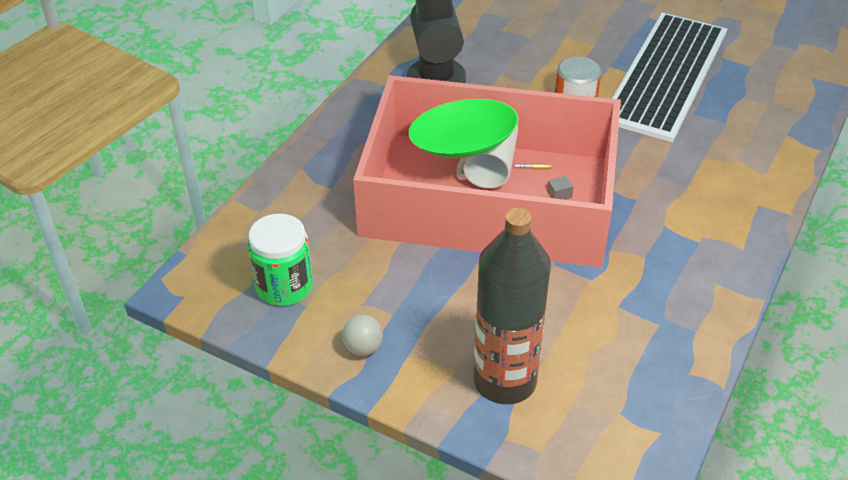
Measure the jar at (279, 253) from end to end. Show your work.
Real size ≈ 13.3 cm
Endpoints: (273, 214), (288, 304)
Size in the image = √((288 − 273)² + (304 − 214)²) = 91 px
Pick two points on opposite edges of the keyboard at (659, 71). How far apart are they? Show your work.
Real size ≈ 13.0 cm
Endpoints: (635, 59), (697, 90)
Size in the image = √((697 − 635)² + (90 − 59)²) = 69 px
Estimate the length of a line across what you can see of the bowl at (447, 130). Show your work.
Real size ≈ 17.1 cm
Endpoints: (409, 136), (517, 120)
Size in the image = √((517 − 409)² + (136 − 120)²) = 109 px
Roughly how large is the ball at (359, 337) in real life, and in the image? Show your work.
Real size ≈ 5.5 cm
Endpoints: (348, 349), (376, 321)
Size in the image = √((376 − 348)² + (349 − 321)²) = 40 px
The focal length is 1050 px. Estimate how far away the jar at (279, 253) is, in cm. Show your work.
Distance from the camera = focal length × real size / size in the image = 1050 × 13.3 / 91 = 153.5 cm
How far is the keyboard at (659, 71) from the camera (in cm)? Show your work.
Distance from the camera = focal length × real size / size in the image = 1050 × 13.0 / 69 = 197.8 cm
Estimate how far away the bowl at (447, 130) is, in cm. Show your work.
Distance from the camera = focal length × real size / size in the image = 1050 × 17.1 / 109 = 164.7 cm
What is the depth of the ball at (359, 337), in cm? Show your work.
Distance from the camera = focal length × real size / size in the image = 1050 × 5.5 / 40 = 144.4 cm
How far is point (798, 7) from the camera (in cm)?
207.9
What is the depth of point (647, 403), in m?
1.413
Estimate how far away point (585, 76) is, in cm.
174.3
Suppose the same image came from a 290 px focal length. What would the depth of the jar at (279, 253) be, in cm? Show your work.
Distance from the camera = focal length × real size / size in the image = 290 × 13.3 / 91 = 42.4 cm
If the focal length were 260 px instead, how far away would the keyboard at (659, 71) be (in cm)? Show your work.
Distance from the camera = focal length × real size / size in the image = 260 × 13.0 / 69 = 49.0 cm
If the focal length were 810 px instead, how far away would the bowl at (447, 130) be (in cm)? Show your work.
Distance from the camera = focal length × real size / size in the image = 810 × 17.1 / 109 = 127.1 cm
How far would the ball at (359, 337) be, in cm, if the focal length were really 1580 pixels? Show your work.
Distance from the camera = focal length × real size / size in the image = 1580 × 5.5 / 40 = 217.2 cm
